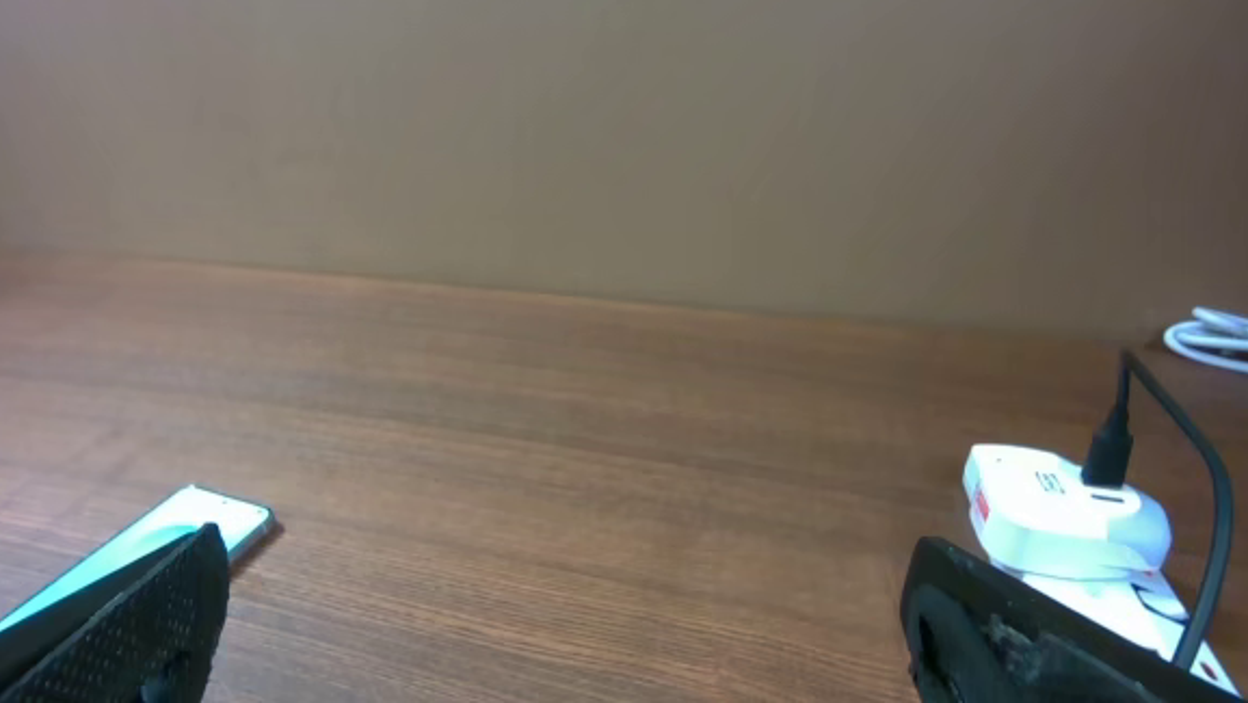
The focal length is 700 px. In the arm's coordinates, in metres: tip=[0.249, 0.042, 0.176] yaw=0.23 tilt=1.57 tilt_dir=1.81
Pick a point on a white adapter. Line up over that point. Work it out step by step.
White adapter: at (1060, 528)
Spot straight below the gripper: below the picture
Error right in the picture ≈ 0.204 m
Error up in the picture ≈ 0.158 m
Picture right, in the arm's axes = (cos(yaw), sin(yaw)) = (cos(0.23), sin(0.23)) = (0.974, 0.228)
Picture up, in the arm's axes = (-sin(yaw), cos(yaw)) = (-0.228, 0.974)
Move = error right * picture right + error up * picture up = 0.204 * (0.974, 0.228) + 0.158 * (-0.228, 0.974) = (0.163, 0.200) m
Target = tip + move = (0.249, 0.042) + (0.163, 0.200) = (0.412, 0.242) m
Distance to move = sqrt(0.163^2 + 0.200^2) = 0.258 m
Lined up before the move (within 0.02 m)? 0.258 >= 0.02, so no
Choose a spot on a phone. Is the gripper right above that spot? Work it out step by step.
Phone: at (195, 507)
Spot straight below the gripper: below the picture
Error right in the picture ≈ -0.207 m
Error up in the picture ≈ 0.227 m
Picture right, in the arm's axes = (cos(yaw), sin(yaw)) = (cos(0.23), sin(0.23)) = (0.974, 0.228)
Picture up, in the arm's axes = (-sin(yaw), cos(yaw)) = (-0.228, 0.974)
Move = error right * picture right + error up * picture up = -0.207 * (0.974, 0.228) + 0.227 * (-0.228, 0.974) = (-0.253, 0.174) m
Target = tip + move = (0.249, 0.042) + (-0.253, 0.174) = (-0.004, 0.216) m
Distance to move = sqrt((-0.253)^2 + 0.174^2) = 0.307 m
Lined up (within 0.02 m)? 0.307 >= 0.02, so no
